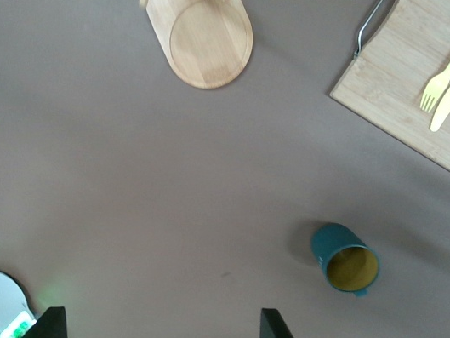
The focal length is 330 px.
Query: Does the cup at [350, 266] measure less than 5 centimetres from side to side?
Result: nope
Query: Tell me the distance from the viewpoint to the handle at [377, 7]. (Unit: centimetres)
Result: 47.5
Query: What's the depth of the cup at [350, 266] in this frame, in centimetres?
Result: 56.2
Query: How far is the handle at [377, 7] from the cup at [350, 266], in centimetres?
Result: 40.2
